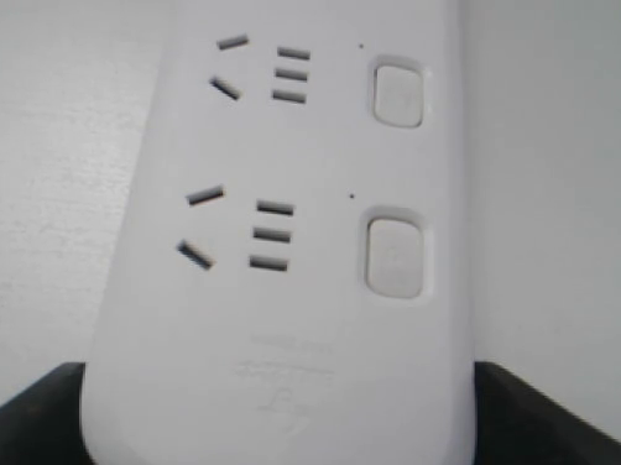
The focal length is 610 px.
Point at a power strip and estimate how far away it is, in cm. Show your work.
Pixel: (277, 311)
Edges: (114, 264), (464, 264)
Apparent span = 464 - 114 = 350 px
True span: about 6.8 cm
Distance from the camera = focal length * true span / apparent span = 610 * 6.8 / 350 = 11.9 cm
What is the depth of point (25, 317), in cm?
13.9
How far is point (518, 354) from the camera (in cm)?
14.6
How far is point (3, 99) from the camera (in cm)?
16.2
